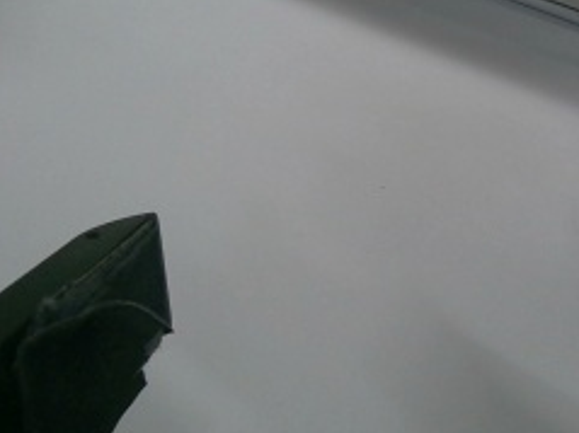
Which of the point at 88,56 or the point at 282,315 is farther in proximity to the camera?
the point at 88,56

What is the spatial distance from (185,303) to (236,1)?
0.144 m

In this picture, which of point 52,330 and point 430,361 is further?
point 430,361

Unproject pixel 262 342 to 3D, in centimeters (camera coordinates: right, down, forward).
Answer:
(-0.7, 3.6, 15.4)

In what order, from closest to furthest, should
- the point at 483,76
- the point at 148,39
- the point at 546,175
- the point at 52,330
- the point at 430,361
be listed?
the point at 52,330, the point at 430,361, the point at 546,175, the point at 483,76, the point at 148,39

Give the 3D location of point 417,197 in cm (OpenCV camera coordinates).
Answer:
(4.2, -0.6, 16.8)

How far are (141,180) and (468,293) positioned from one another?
11.8 centimetres

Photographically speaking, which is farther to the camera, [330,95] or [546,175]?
[330,95]

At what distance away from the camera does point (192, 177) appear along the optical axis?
19.1cm

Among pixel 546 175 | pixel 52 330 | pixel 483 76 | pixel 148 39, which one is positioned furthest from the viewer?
pixel 148 39

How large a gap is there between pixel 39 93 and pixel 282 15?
0.104 metres

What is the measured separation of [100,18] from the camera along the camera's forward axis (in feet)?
0.822

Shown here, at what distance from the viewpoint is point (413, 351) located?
143 mm

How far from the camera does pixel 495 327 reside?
0.464ft

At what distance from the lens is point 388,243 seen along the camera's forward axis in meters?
0.162

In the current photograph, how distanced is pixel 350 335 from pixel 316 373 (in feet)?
0.046

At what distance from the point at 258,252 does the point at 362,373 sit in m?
0.050

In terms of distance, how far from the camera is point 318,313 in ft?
0.508

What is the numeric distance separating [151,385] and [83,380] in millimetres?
87

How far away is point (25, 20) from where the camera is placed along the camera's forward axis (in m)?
0.259

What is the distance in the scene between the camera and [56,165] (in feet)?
0.676

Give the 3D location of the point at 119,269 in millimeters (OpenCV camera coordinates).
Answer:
(-23, 7, 79)

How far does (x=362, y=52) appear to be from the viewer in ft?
0.684
